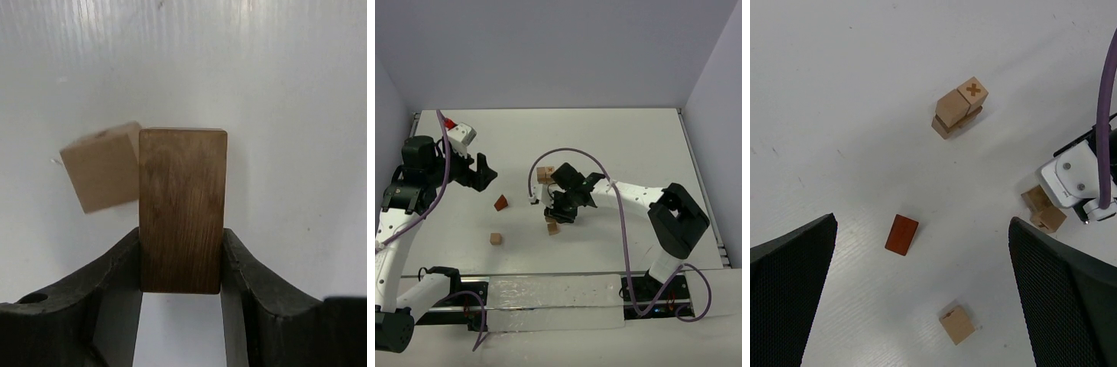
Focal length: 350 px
(1) Is the white table located at (329, 88) nearer to the camera than the brown rectangular block located at (182, 185), or the other way round?
Solution: The brown rectangular block
(2) How far off is the tan cube located at (102, 166) from whoever took this picture, in mm?
Solution: 145 mm
(3) what depth is pixel (127, 184) at
(in mm)
Solution: 147 mm
(4) Say the depth of pixel (320, 18). (in mm)
Solution: 151 mm
(5) Tell me the distance from the viewpoint to pixel (336, 63). (in mm)
Solution: 157 mm
